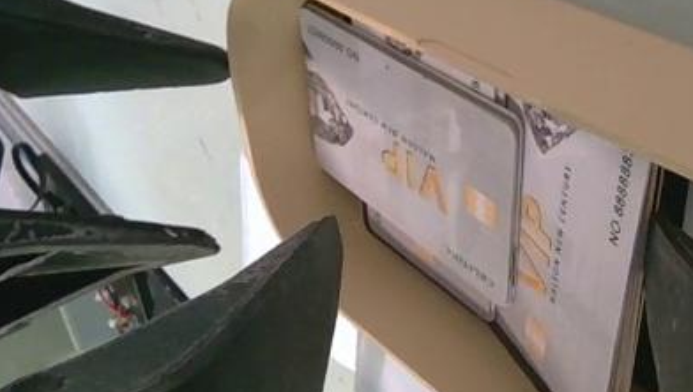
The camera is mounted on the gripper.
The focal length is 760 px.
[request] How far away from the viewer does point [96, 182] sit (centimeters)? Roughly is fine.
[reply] Close to 63 cm.
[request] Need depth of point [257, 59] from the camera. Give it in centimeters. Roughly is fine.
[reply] It's about 21 cm away.
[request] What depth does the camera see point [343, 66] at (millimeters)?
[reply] It's roughly 200 mm from the lens.
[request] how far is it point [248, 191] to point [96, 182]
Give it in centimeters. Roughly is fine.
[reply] roughly 32 cm
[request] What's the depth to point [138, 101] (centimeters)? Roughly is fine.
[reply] 45 cm, roughly.
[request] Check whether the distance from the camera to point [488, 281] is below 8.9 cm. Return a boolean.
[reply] False
